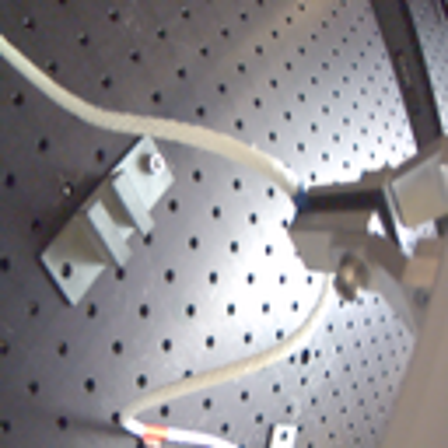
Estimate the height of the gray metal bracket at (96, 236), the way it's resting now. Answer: About 29 mm
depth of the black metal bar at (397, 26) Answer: About 456 mm
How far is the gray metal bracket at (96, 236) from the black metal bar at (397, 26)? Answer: About 465 mm
